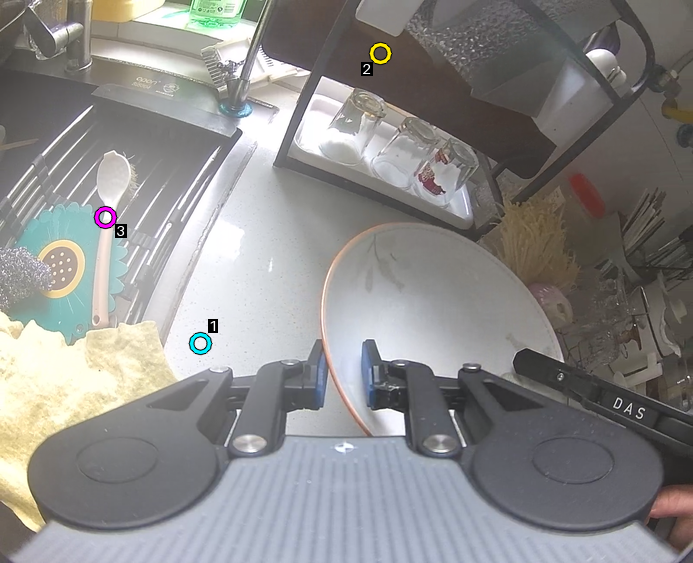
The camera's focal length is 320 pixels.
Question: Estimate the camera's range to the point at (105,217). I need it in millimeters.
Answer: approximately 286 millimetres

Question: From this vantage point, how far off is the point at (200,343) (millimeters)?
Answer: approximately 230 millimetres

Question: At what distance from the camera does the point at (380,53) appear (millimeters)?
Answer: approximately 295 millimetres

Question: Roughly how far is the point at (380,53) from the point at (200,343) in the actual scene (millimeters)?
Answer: approximately 337 millimetres

